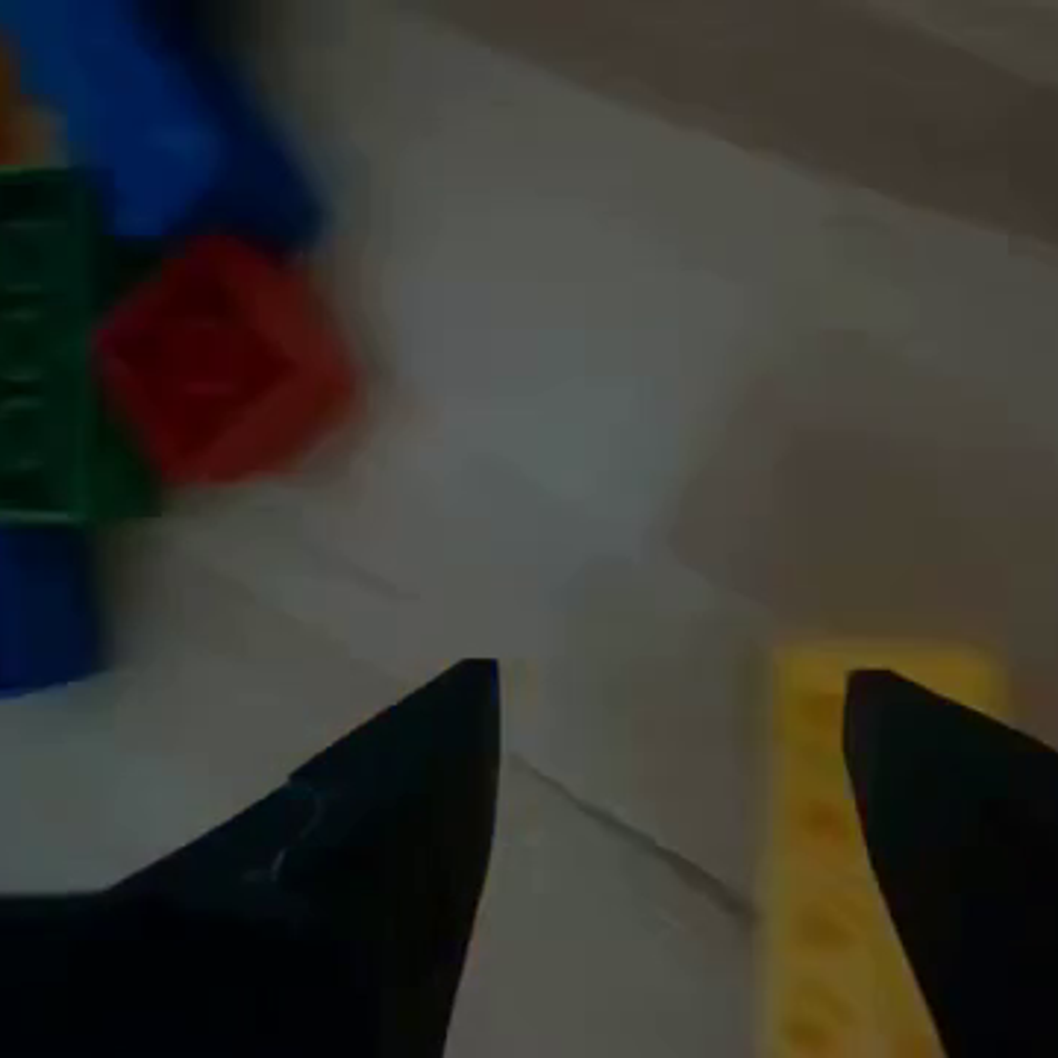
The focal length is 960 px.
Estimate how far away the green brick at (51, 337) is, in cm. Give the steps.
Real size ≈ 6.3 cm
Edges: (51, 168), (51, 521)
Size in pixels = 521 - 168 = 353 px
Depth = focal length × real size / size in pixels = 960 × 6.3 / 353 = 17.1 cm
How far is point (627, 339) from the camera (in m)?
0.17
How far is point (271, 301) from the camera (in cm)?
16.1
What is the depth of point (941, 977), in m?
0.08
